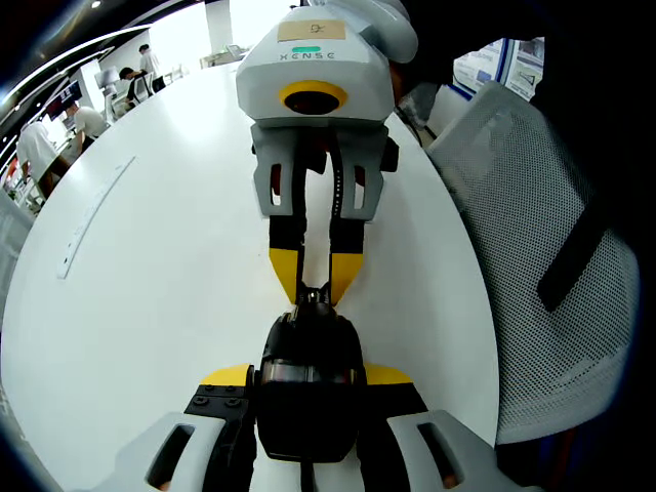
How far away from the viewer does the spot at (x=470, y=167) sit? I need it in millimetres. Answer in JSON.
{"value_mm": 245}
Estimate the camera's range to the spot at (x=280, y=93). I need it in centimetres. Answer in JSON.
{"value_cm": 7.1}
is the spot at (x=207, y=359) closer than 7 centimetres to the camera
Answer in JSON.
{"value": false}
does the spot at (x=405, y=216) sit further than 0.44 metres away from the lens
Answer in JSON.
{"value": false}
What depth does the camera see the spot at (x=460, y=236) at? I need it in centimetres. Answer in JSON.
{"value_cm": 21.9}
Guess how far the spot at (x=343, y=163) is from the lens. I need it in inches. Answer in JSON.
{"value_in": 4.8}
